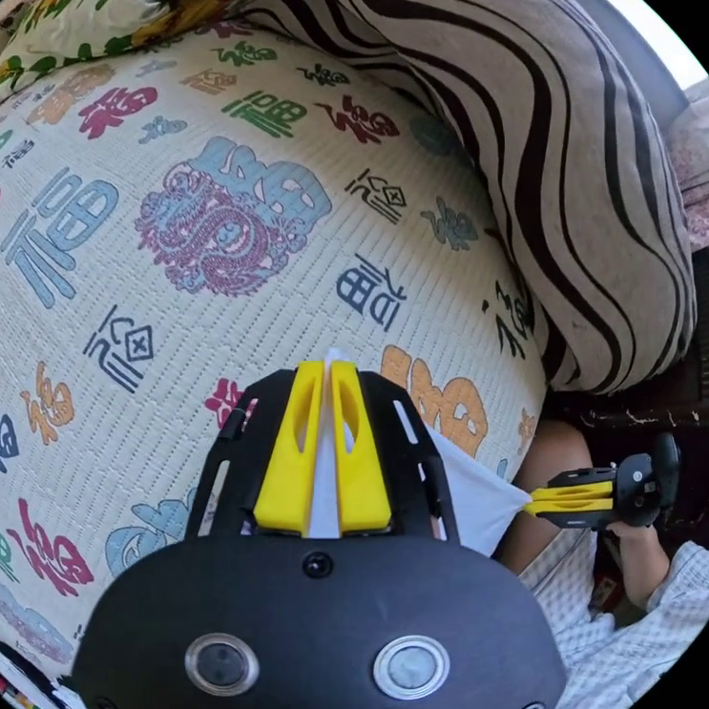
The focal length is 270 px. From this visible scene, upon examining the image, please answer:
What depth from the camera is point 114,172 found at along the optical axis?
162mm

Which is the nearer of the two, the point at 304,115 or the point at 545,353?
the point at 304,115

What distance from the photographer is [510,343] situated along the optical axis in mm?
313

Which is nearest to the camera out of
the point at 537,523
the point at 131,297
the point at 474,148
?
the point at 131,297

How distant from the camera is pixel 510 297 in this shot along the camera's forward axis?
32.5 cm

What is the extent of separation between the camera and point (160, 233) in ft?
0.59

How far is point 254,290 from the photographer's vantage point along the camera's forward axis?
20.6 centimetres

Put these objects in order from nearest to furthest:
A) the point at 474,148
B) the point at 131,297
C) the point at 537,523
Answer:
the point at 131,297, the point at 474,148, the point at 537,523

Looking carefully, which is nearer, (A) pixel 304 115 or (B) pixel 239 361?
(B) pixel 239 361

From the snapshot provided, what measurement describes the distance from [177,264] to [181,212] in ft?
0.18

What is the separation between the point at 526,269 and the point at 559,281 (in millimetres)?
50

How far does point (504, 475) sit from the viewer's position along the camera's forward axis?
287 millimetres

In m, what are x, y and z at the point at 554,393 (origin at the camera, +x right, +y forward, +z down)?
(0.322, 0.362, 0.061)

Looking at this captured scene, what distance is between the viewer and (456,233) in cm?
30.6

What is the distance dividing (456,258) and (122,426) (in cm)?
37.6

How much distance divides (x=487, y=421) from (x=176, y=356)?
0.32 metres

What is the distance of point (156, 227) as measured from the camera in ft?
0.59

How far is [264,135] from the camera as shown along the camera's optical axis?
23.0 cm

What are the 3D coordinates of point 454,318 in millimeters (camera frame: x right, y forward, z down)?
(110, 282, -39)

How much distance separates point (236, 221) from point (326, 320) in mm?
122

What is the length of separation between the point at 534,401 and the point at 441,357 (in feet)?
0.60

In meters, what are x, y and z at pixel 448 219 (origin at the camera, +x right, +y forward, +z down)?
(0.121, 0.305, -0.168)

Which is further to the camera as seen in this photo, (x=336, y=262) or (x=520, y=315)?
(x=520, y=315)
